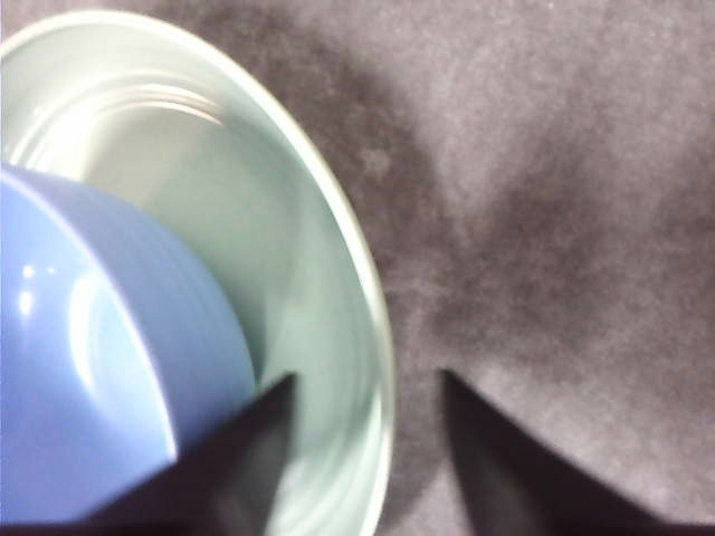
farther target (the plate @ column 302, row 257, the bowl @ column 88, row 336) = the bowl
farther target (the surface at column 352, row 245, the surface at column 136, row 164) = the surface at column 136, row 164
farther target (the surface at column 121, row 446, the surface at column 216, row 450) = the surface at column 121, row 446
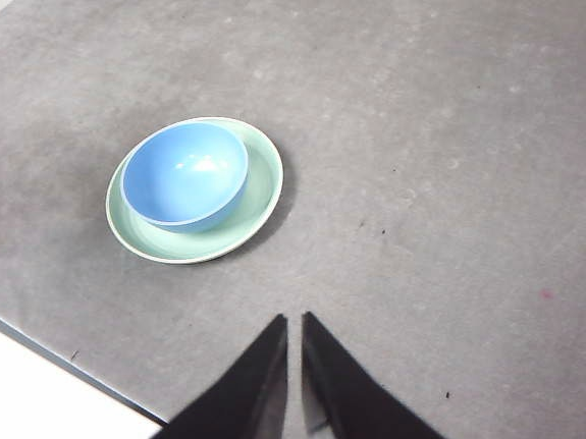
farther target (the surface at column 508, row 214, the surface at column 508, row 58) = the surface at column 508, row 58
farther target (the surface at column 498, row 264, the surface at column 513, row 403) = the surface at column 498, row 264
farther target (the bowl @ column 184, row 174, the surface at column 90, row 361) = the bowl @ column 184, row 174
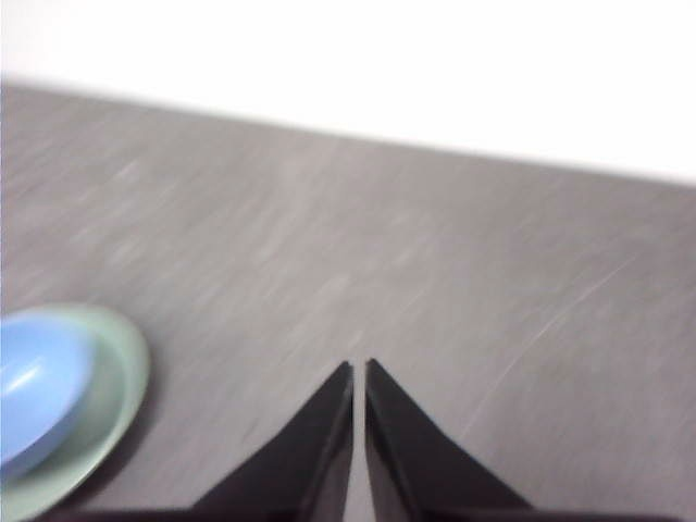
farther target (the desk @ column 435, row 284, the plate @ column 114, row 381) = the desk
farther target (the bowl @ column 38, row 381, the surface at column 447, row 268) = the surface at column 447, row 268
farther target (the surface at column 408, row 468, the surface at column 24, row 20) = the surface at column 24, row 20
